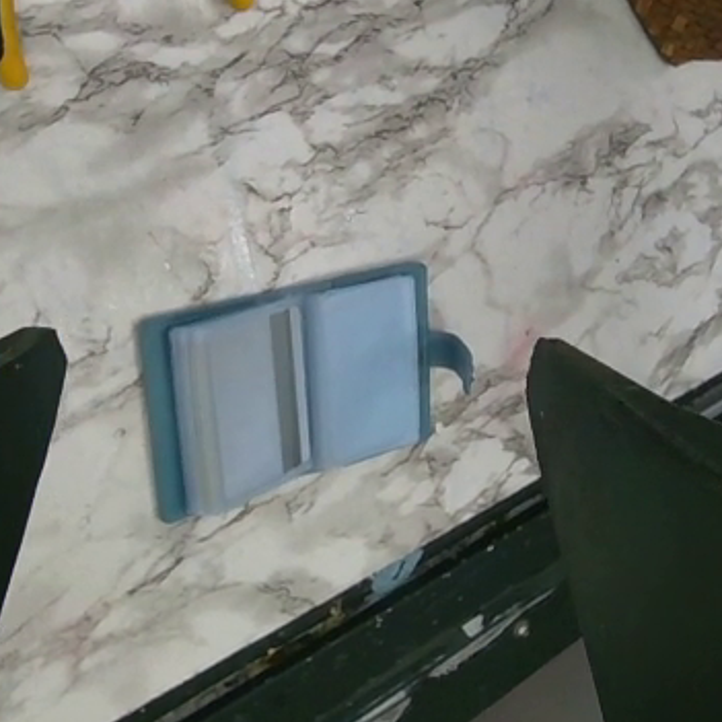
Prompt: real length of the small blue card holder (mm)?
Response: Looks like 171 mm.

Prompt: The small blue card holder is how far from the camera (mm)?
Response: It's roughly 395 mm from the lens.

